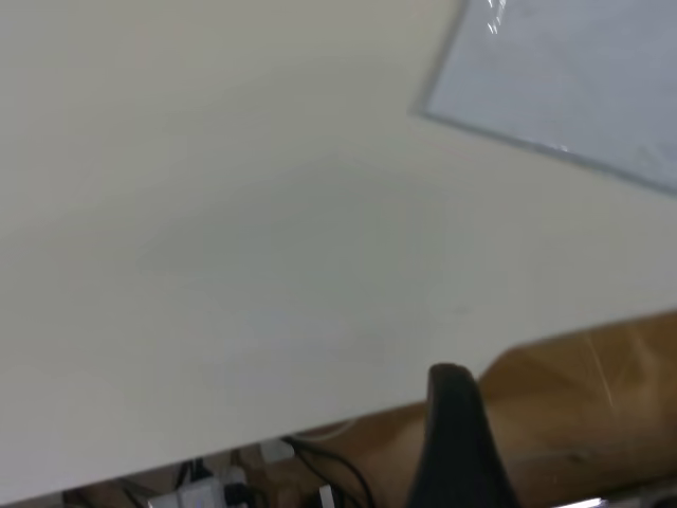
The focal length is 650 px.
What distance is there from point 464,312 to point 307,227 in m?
0.144

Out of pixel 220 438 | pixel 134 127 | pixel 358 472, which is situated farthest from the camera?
pixel 358 472

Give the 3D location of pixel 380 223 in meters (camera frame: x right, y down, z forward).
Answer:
(0.028, -0.031, 0.526)

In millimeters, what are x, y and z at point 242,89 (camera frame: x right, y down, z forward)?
(-90, -150, 567)

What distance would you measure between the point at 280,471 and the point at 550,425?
0.526m

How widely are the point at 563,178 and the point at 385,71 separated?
175 millimetres

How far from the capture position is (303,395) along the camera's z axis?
0.492 meters

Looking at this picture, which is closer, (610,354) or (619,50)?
(619,50)

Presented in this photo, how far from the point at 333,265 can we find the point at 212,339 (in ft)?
0.367

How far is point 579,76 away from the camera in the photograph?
542mm

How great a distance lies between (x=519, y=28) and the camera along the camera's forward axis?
21.79 inches

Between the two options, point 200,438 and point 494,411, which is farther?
point 494,411

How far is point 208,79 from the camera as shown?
57.1 centimetres

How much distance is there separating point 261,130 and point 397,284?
6.99 inches

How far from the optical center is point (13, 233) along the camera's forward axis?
544 mm

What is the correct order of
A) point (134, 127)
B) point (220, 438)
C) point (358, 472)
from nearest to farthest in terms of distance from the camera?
point (220, 438), point (134, 127), point (358, 472)

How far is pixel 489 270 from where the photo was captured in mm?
510

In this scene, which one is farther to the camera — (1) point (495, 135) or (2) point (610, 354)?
(2) point (610, 354)

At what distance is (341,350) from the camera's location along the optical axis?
0.499m

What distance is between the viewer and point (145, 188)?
0.547 m

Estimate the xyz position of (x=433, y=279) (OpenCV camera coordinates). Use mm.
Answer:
(69, 14, 511)

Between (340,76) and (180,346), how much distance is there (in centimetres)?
26.5

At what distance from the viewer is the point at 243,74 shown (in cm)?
57.1
